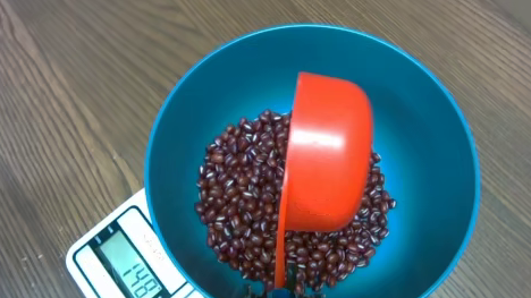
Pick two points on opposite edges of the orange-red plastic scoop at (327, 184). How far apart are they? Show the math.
Actual span: about 3.0 cm
Opposite edges: (284, 179), (364, 189)
Apparent span = sqrt((364 - 284)^2 + (189 - 179)^2) = 81 px
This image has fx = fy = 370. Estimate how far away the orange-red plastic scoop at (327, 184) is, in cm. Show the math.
Depth = focal length * actual span / apparent span = 370 * 3.0 / 81 = 13.7 cm
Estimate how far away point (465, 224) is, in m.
0.18
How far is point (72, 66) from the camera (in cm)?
32.2
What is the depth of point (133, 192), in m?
0.28
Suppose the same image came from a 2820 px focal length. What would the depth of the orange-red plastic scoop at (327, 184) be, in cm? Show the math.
Depth = focal length * actual span / apparent span = 2820 * 3.0 / 81 = 104.4 cm
